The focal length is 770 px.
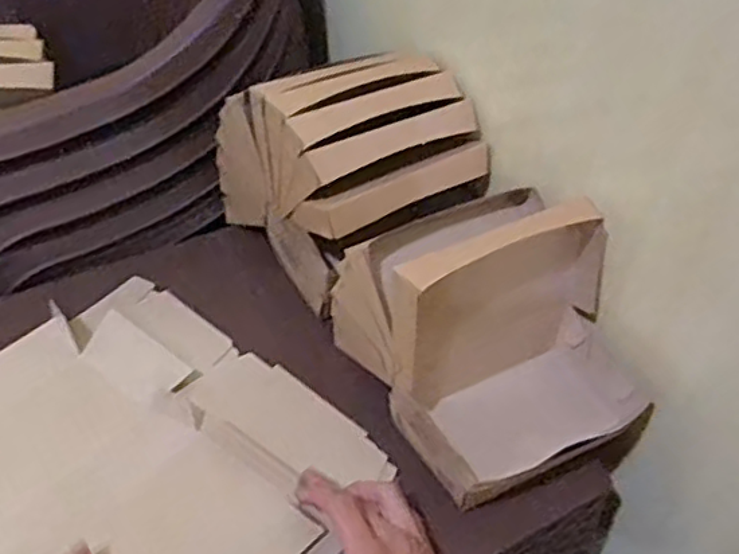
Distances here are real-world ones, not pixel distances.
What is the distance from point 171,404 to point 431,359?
222mm

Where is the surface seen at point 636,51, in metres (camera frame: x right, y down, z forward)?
(0.194, -0.164, 0.559)

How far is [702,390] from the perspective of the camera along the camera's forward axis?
60.1cm

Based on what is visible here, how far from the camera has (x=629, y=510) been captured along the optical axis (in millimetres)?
728

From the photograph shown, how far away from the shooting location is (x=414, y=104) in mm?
714

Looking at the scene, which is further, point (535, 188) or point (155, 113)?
point (155, 113)

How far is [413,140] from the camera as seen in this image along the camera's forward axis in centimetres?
69.6

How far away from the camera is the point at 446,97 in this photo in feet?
2.38

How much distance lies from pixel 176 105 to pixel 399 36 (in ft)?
0.80

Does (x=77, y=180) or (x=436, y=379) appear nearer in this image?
(x=436, y=379)

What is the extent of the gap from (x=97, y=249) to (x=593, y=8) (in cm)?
54.2

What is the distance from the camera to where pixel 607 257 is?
64.4 cm

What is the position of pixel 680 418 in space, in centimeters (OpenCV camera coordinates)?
(25.5, 11.6, 63.2)

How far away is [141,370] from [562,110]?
0.42m

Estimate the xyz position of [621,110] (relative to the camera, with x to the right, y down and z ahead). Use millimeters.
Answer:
(191, -126, 585)

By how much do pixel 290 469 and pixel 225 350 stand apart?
0.14m

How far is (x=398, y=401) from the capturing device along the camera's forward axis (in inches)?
24.29

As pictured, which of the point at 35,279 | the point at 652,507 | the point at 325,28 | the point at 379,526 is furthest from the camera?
the point at 325,28

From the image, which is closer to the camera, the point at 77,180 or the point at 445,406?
the point at 445,406

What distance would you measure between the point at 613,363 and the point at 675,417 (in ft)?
0.21

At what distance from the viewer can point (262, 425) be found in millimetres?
637

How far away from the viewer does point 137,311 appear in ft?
2.35

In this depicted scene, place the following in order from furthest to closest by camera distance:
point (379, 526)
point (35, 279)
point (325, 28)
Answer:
point (325, 28), point (35, 279), point (379, 526)
